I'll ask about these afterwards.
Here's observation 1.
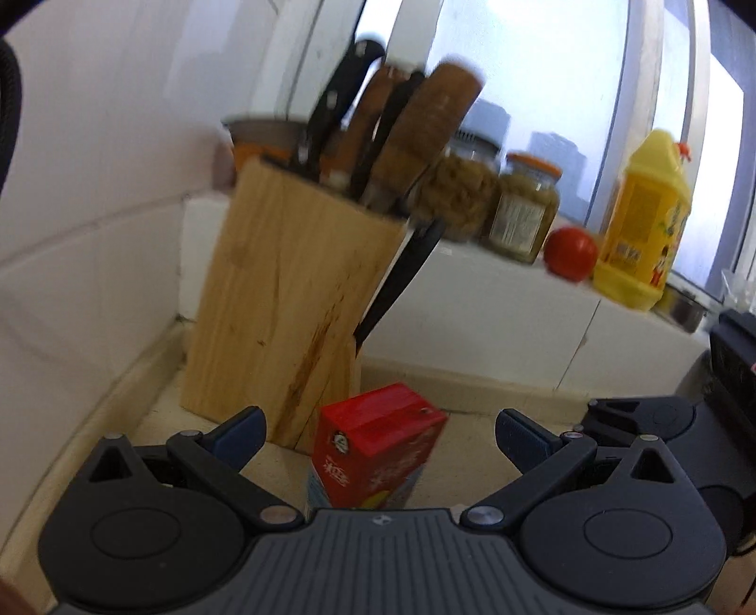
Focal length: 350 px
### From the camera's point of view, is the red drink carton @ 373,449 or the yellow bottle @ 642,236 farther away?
yellow bottle

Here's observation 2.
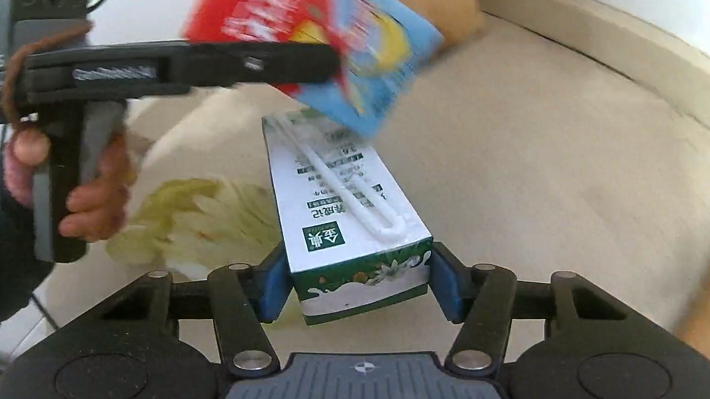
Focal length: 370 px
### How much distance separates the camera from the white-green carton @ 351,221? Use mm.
114

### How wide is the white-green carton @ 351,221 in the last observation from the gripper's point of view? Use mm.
41

